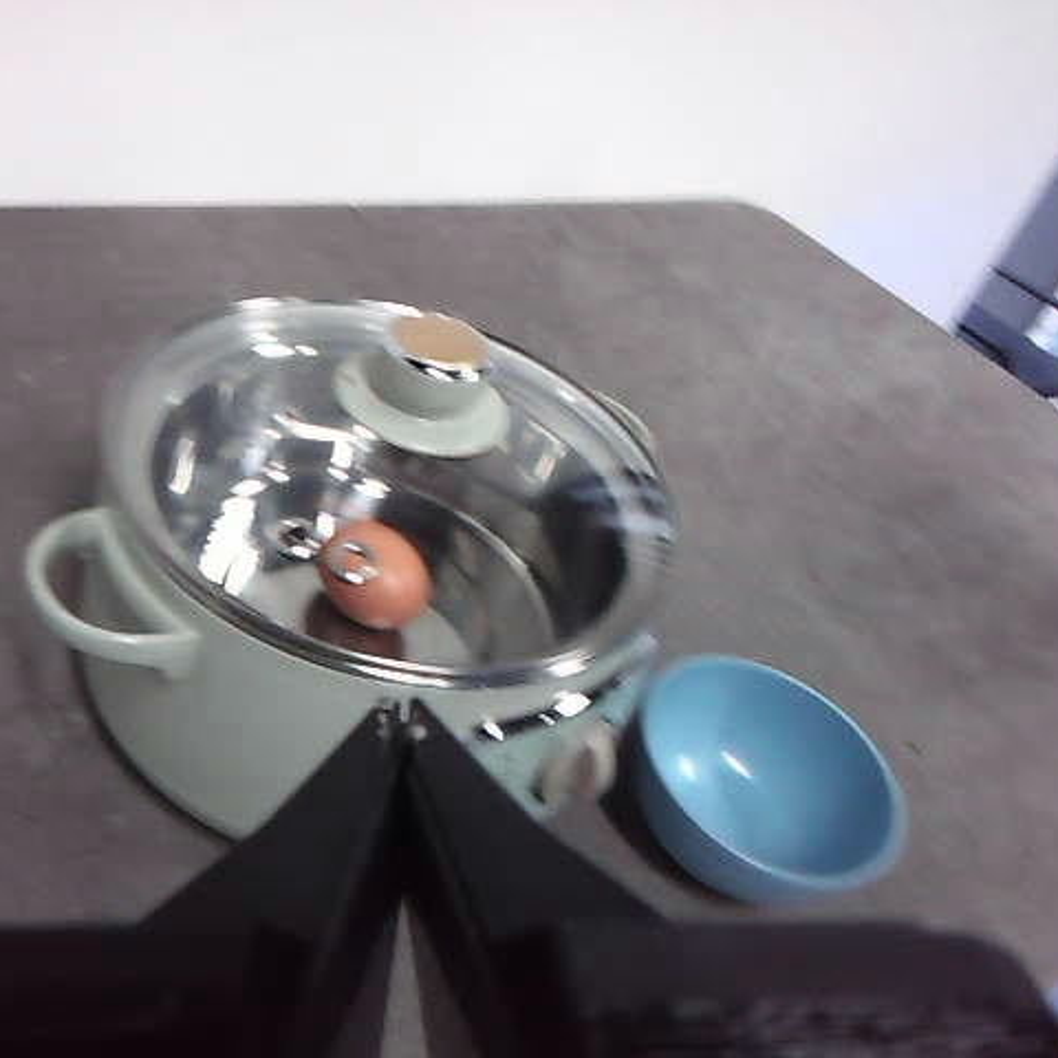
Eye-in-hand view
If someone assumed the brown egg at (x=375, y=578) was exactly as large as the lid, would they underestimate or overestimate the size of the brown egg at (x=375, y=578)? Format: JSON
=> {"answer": "overestimate"}
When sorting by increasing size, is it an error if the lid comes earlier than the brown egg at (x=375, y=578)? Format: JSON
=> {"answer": "yes"}
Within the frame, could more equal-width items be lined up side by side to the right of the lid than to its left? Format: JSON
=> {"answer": "yes"}
